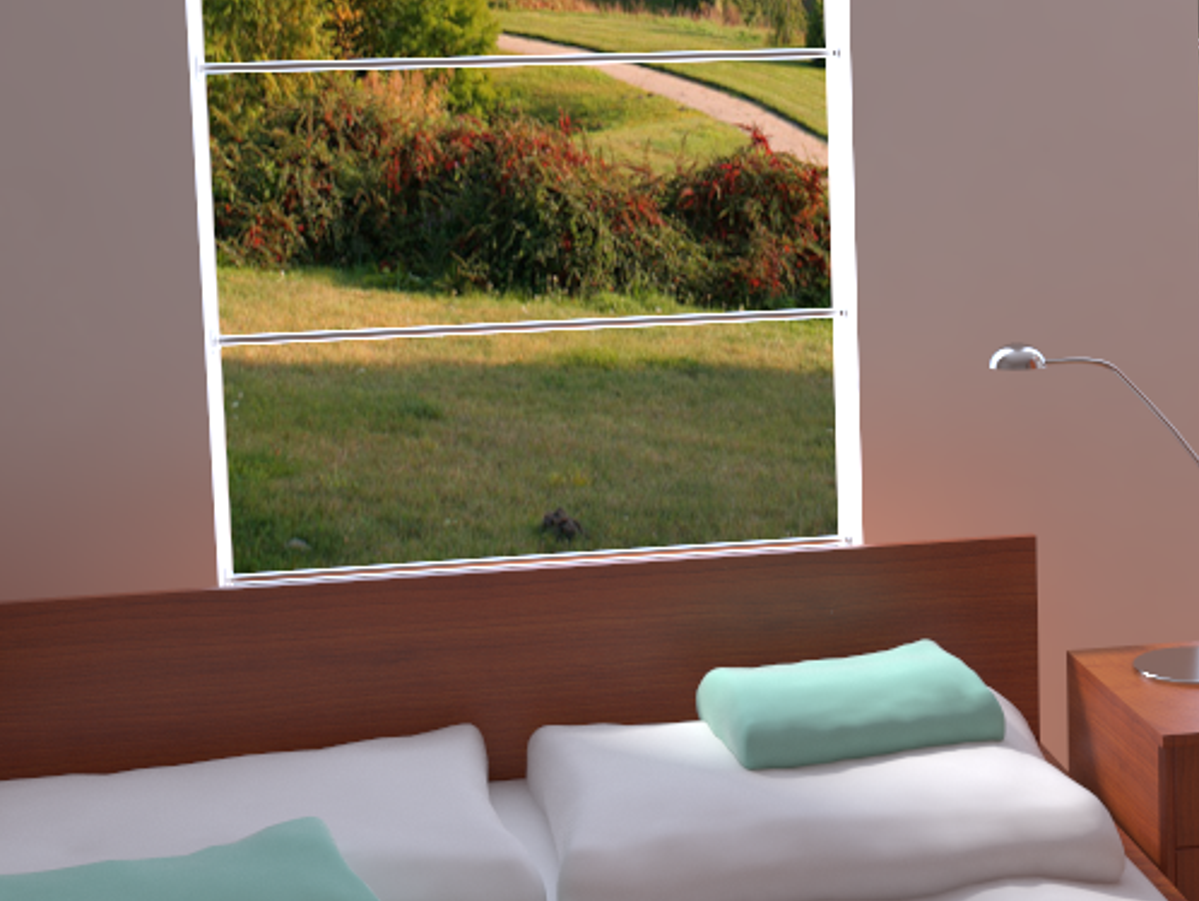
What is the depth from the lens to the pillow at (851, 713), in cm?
256.8
